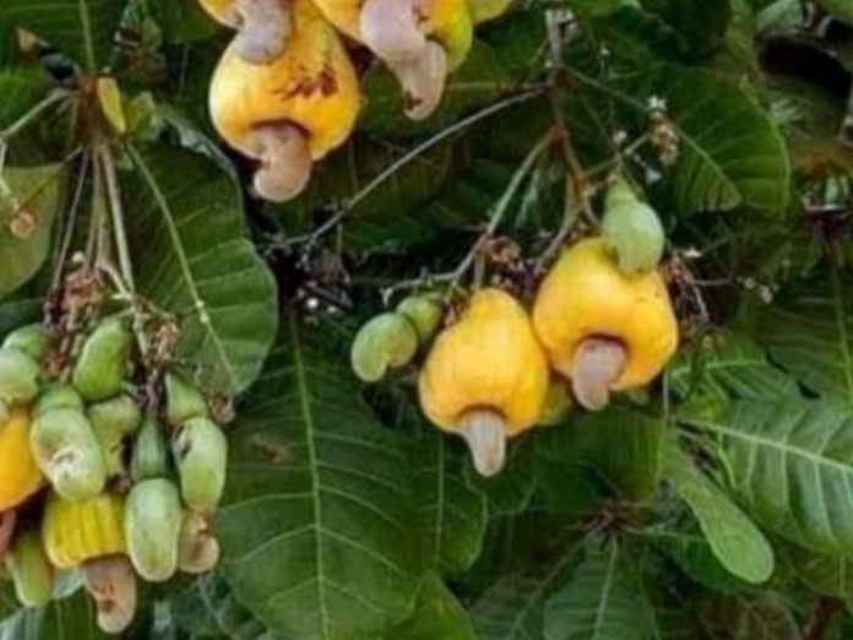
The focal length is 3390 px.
(1) Range to the green unripe nut located at (153, 529)?
(a) 1.47 meters (b) 7.02 meters (c) 0.67 meters (d) 3.21 meters
Solution: (a)
(2) please estimate depth for the ripe yellow fruit located at (485, 375)
(a) 2.46 meters (b) 1.60 meters (c) 1.04 meters (d) 0.67 meters
Solution: (b)
(3) Need depth of the point at (685, 395) from the camera.
(a) 1.27 meters (b) 0.87 meters (c) 1.84 meters
Solution: (c)
